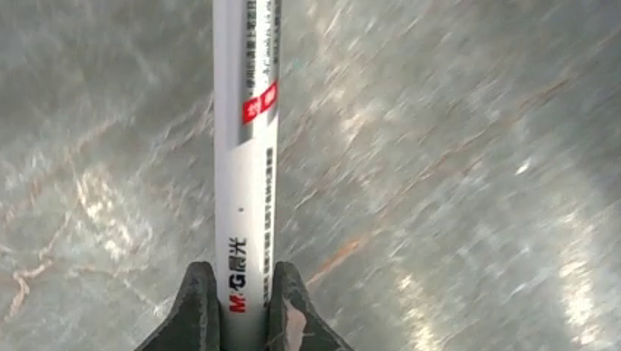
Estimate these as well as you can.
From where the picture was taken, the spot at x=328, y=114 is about 9.5 inches away.
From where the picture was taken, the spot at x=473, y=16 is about 9.9 inches away.
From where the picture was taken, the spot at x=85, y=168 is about 8.5 inches away.
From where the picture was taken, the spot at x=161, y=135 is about 8.7 inches away.
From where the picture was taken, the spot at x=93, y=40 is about 7.9 inches away.
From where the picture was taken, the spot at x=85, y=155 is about 8.4 inches away.
